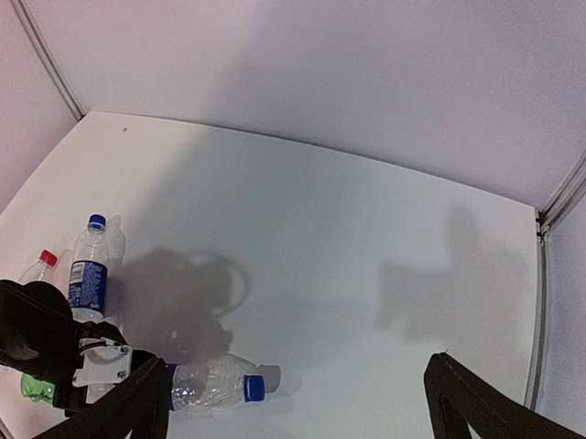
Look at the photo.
**Find the distance between pixel (x=74, y=72) and the camera.**
617 millimeters

**Find the distance between pixel (x=525, y=26) and the camera.**
239 millimeters

**Find the distance between pixel (x=94, y=28) and the camera.**
474 millimeters

**Find the distance between pixel (x=511, y=232) and the camera.**
399 millimeters

**Find the distance between pixel (x=320, y=53) and the camera.**
391 millimeters

**Find the distance between pixel (x=145, y=30) and the camera.**
450 millimeters

